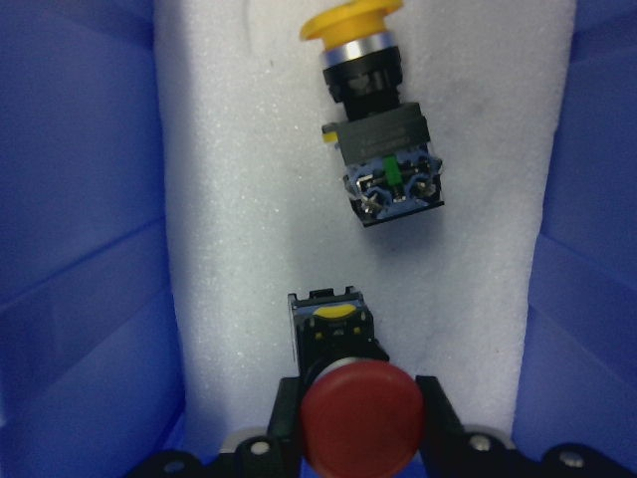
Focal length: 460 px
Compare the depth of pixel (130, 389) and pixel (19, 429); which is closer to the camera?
pixel (19, 429)
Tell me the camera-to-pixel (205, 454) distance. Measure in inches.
9.4
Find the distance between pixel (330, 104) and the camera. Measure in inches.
7.7
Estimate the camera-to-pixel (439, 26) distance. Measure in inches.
7.4
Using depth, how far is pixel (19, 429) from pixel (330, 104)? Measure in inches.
6.2
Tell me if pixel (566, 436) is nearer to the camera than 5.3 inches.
No
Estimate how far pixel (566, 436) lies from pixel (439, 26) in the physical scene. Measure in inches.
6.8
